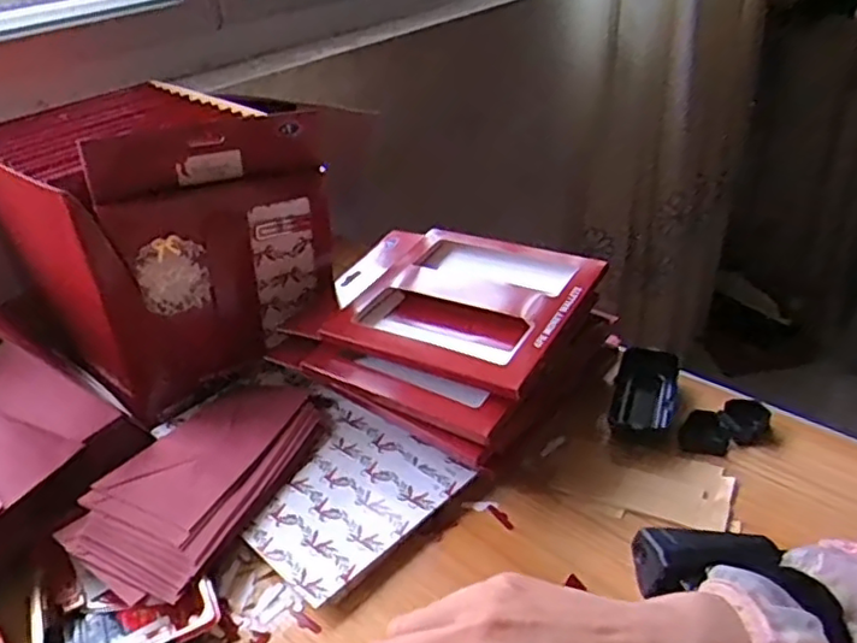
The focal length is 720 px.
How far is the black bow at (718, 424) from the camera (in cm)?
58.8
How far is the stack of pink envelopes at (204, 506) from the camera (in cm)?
57.8
